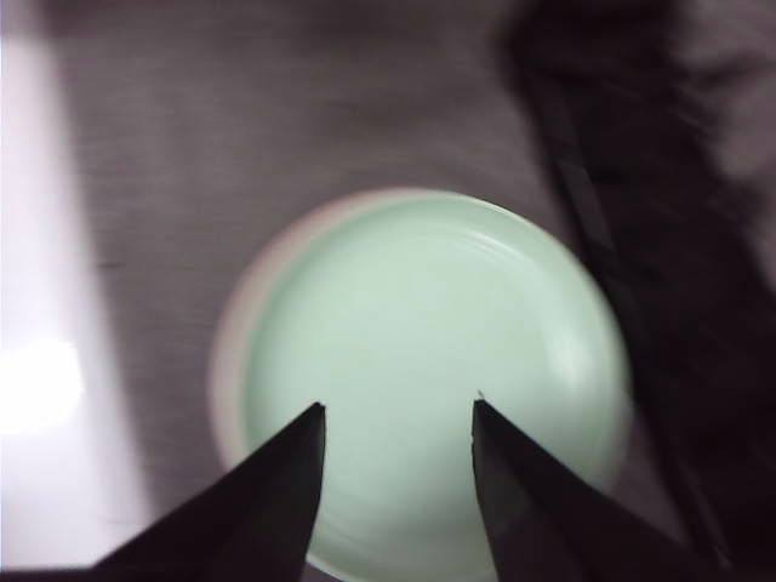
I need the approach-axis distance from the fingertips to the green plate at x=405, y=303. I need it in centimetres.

About 18.5 centimetres, forward only.

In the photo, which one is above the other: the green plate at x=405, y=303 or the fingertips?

In the photo, the green plate at x=405, y=303 is above the fingertips.

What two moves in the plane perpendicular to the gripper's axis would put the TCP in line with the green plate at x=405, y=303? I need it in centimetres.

It's 0.4 centimetres to the right and 4.9 centimetres down in the gripper's frame.

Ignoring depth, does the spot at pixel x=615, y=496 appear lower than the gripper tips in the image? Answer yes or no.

Yes.

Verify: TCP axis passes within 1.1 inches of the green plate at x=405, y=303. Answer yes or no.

no

